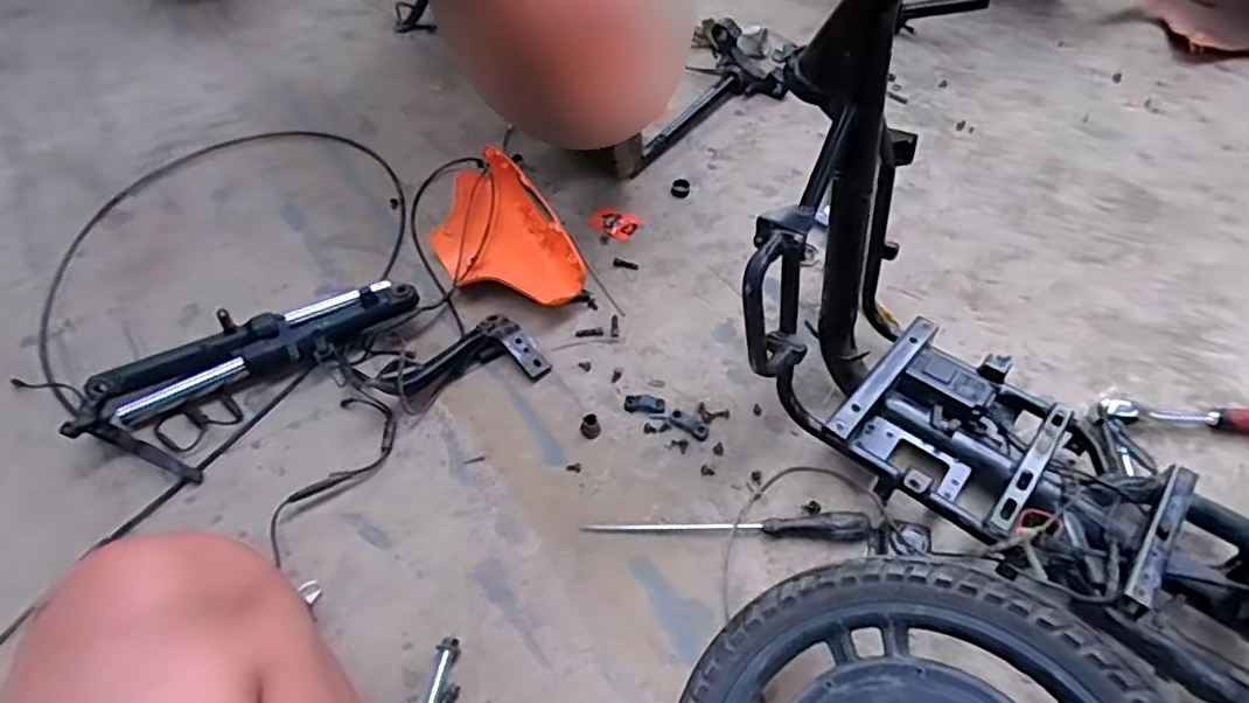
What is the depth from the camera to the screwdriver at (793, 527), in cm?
73.7
